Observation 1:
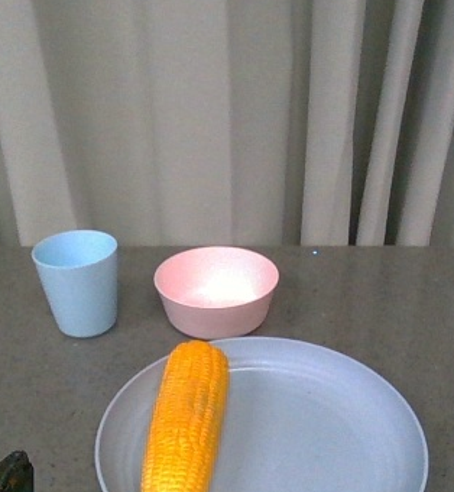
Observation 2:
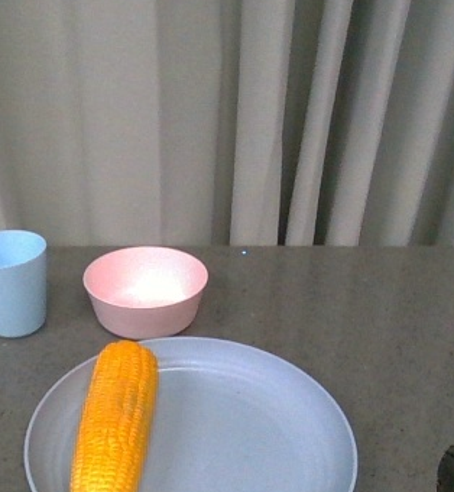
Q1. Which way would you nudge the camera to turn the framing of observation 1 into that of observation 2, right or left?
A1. right

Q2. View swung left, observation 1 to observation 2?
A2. no

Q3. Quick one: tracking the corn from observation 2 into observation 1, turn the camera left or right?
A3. right

